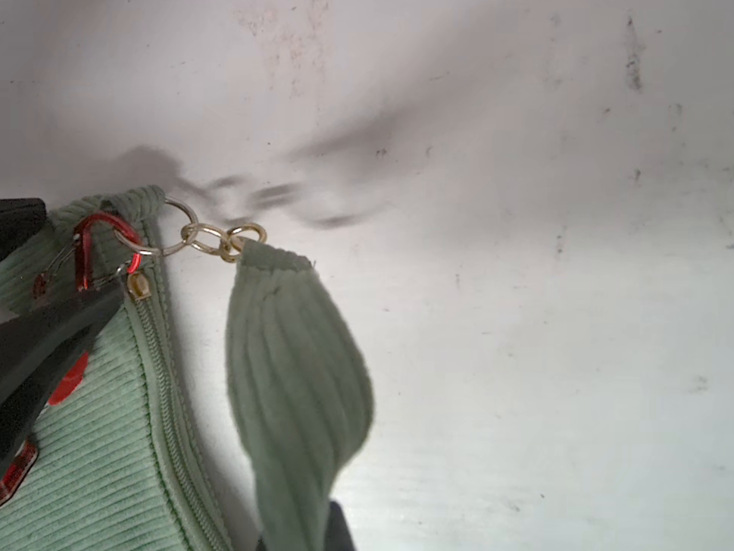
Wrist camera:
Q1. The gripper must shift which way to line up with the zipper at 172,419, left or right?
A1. Left.

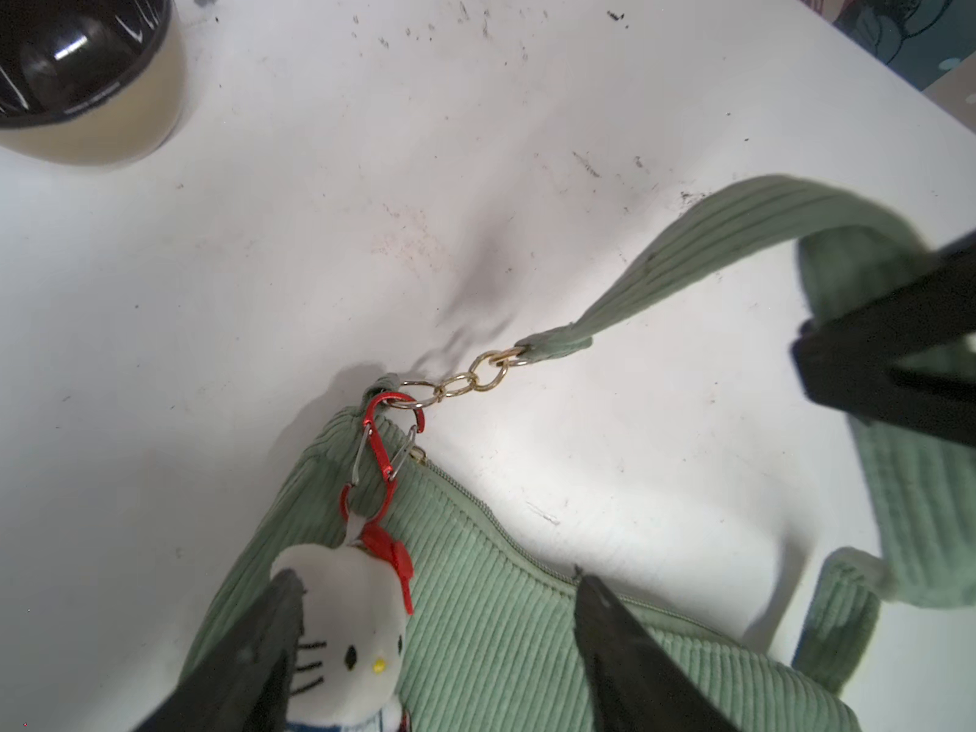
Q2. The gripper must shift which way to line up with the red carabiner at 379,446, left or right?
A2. Left.

